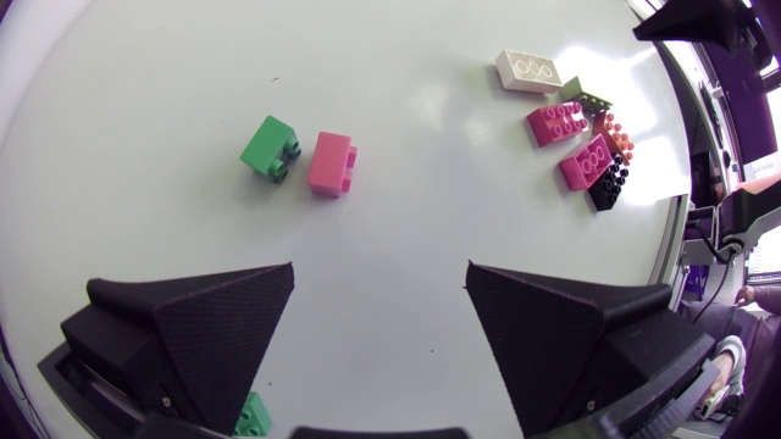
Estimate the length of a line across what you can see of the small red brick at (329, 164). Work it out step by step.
Real size ≈ 2.2 cm
Edges: (311, 161), (350, 168)
Size in pixels = sqrt((350 - 311)^2 + (168 - 161)^2) = 40 px
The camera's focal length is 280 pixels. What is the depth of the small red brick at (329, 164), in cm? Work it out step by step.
Distance = focal length * real size / size in pixels = 280 * 2.2 / 40 = 15.4 cm
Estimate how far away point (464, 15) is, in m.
0.223
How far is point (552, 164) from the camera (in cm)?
21.2
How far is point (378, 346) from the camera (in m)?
0.170
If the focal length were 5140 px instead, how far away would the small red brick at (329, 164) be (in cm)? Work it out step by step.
Distance = focal length * real size / size in pixels = 5140 * 2.2 / 40 = 282.7 cm
